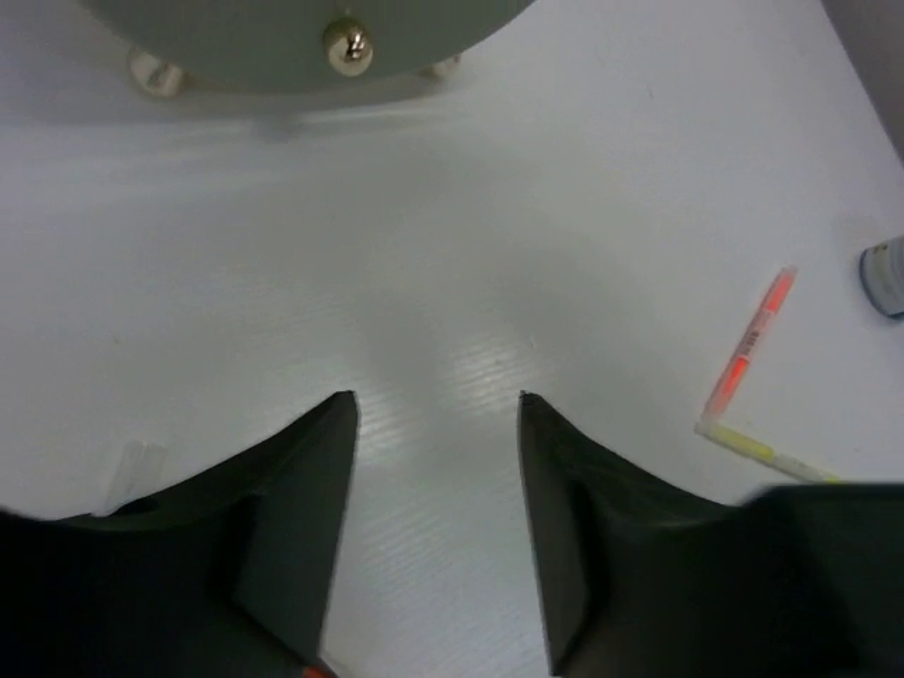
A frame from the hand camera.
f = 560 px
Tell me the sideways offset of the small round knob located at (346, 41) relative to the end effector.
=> left by 41 mm
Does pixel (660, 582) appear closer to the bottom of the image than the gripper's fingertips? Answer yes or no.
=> yes
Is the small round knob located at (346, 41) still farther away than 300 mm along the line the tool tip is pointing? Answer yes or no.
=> no
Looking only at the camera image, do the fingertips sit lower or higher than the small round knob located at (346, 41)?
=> lower
